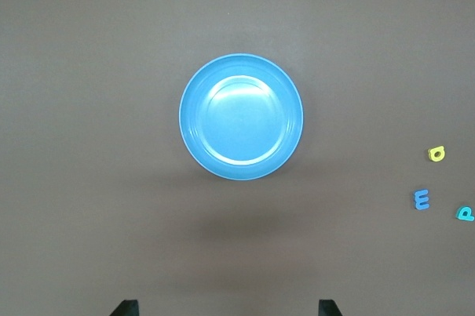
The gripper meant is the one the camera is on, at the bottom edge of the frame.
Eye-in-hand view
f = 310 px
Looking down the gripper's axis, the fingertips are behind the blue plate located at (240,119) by 351 mm.
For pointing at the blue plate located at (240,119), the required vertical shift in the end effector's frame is up.
